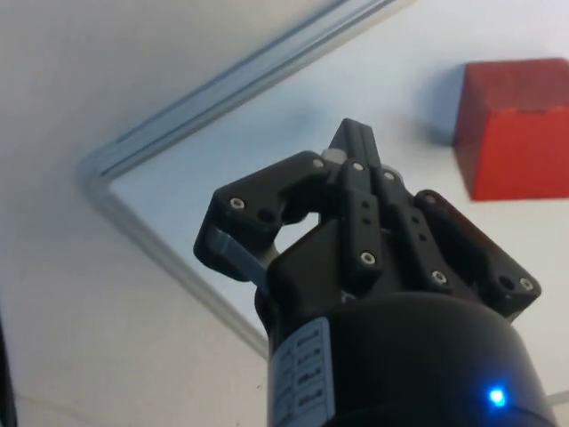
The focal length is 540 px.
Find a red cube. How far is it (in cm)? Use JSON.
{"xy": [512, 120], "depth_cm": 22.8}
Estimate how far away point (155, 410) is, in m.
0.541
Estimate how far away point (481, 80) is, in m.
0.255
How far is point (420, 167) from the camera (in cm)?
31.8
